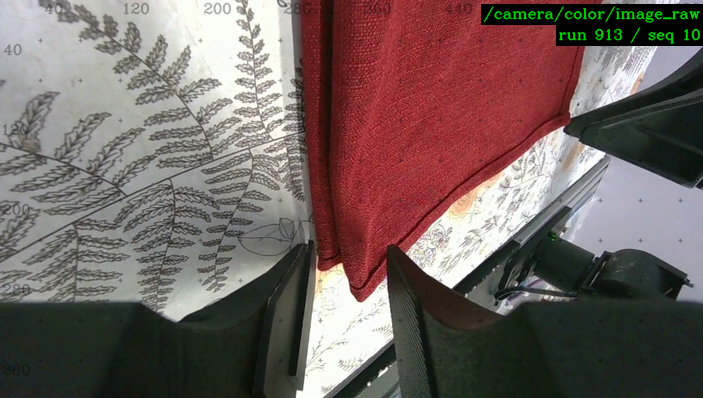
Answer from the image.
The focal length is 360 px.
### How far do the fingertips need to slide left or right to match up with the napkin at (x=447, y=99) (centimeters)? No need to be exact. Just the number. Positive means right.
5

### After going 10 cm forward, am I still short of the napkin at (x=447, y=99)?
nope

